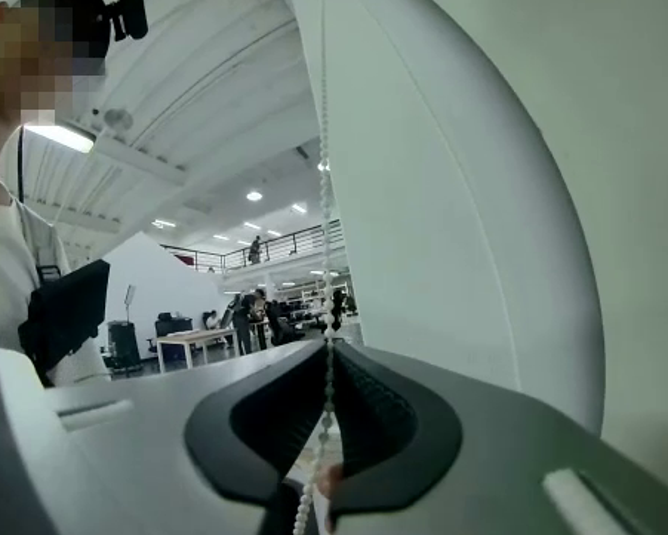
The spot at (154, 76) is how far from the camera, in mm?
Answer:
It's roughly 929 millimeters from the lens.
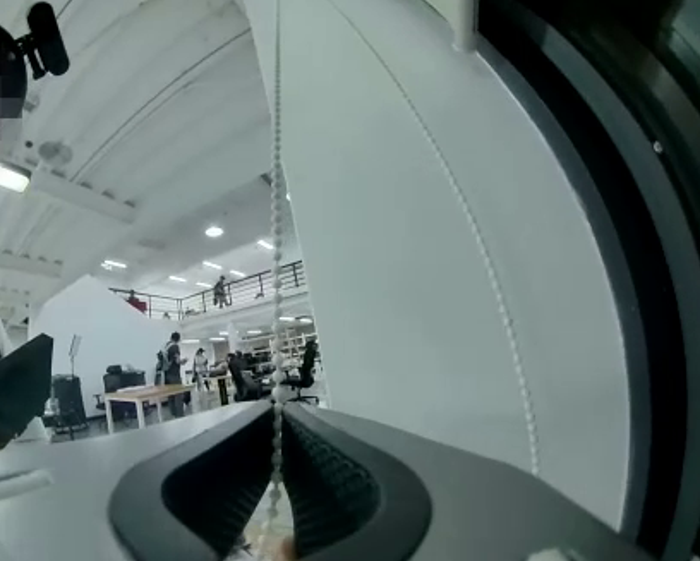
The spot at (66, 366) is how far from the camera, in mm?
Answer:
It's roughly 2496 millimeters from the lens.
